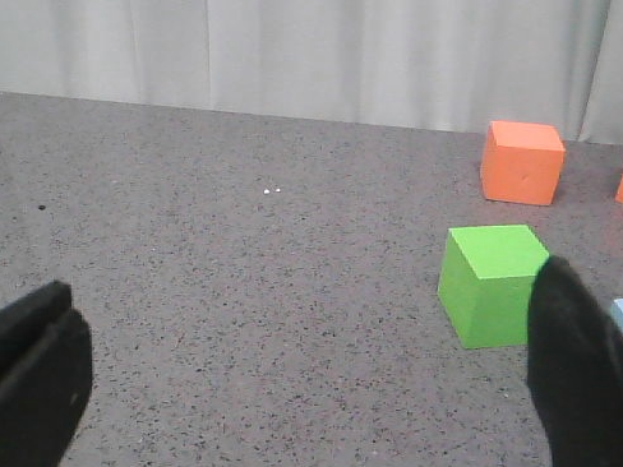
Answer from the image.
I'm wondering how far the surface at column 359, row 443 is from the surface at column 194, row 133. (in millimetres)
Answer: Approximately 440 mm
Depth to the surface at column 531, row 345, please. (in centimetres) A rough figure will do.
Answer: Approximately 10 cm
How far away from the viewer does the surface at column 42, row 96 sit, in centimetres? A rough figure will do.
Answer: Approximately 78 cm
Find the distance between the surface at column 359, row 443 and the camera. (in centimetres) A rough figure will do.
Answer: Approximately 37 cm
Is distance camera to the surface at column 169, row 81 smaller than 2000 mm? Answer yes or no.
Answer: Yes
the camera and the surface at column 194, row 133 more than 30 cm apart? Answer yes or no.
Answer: Yes
